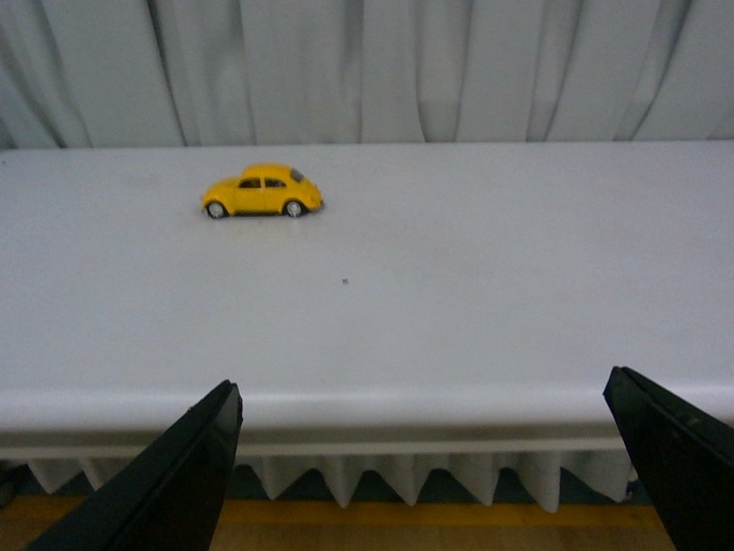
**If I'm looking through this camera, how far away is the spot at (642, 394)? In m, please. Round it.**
0.09

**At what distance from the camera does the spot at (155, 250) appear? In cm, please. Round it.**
45

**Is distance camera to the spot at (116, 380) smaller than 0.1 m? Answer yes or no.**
No.

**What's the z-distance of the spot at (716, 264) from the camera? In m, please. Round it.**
0.41

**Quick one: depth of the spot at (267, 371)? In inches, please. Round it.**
12

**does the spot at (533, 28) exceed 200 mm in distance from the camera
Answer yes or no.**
Yes.

